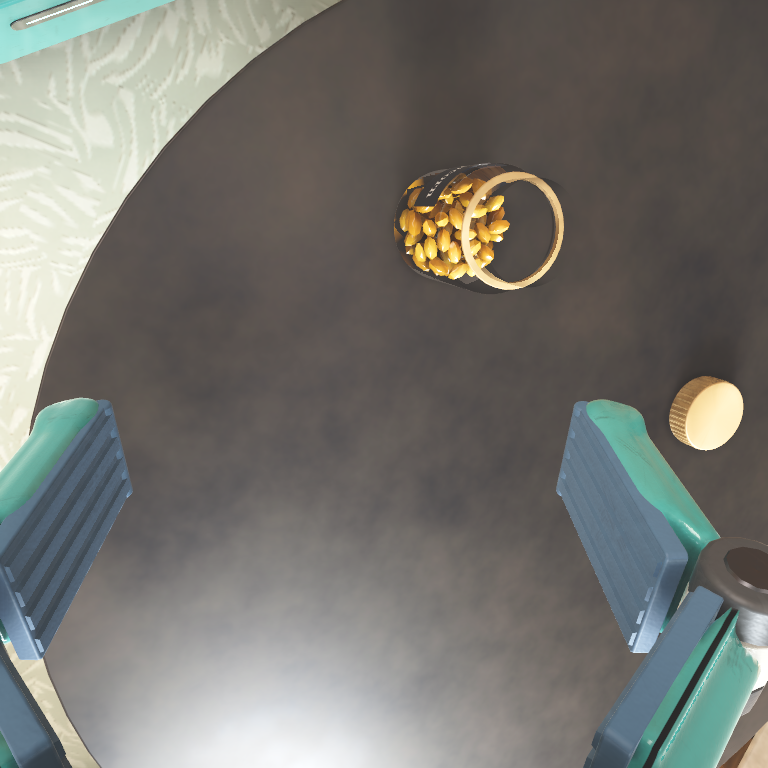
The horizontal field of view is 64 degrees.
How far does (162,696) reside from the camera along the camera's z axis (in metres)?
0.373

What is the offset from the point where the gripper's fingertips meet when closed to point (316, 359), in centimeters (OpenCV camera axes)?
(-3.0, -2.7, 21.0)

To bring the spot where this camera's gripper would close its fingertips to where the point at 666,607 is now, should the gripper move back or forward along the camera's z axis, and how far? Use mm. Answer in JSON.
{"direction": "back", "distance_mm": 36}

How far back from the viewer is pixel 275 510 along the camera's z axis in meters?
0.363

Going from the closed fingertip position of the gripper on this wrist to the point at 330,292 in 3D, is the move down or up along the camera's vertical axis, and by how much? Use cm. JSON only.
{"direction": "up", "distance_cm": 6.4}

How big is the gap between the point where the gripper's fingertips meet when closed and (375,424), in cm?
23.3

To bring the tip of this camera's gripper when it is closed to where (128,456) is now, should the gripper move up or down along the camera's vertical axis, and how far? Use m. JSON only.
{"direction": "down", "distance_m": 0.025}

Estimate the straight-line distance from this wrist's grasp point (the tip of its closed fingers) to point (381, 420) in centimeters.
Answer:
23.4

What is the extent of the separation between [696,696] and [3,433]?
2.446 ft

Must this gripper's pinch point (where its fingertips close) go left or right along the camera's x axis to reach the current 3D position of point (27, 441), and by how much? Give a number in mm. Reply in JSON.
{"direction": "left", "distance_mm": 58}

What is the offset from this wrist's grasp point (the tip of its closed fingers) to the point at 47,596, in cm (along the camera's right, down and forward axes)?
(-4.8, 2.2, -3.3)

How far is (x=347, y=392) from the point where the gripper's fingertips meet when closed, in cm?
22.2

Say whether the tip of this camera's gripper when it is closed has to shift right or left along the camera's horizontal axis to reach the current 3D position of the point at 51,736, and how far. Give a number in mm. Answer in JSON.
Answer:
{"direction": "left", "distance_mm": 30}

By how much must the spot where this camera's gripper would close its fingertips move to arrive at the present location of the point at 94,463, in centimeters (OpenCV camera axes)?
(-4.8, 0.2, -1.5)

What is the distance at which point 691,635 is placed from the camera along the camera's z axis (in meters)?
0.081

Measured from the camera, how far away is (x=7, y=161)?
60.4cm

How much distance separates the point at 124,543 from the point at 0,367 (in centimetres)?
42.0

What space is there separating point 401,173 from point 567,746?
1.522ft

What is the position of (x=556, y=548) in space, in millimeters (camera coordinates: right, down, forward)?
(123, 118, 439)

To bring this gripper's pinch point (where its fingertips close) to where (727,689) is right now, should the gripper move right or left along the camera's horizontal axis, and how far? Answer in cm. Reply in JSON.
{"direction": "right", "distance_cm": 5.4}
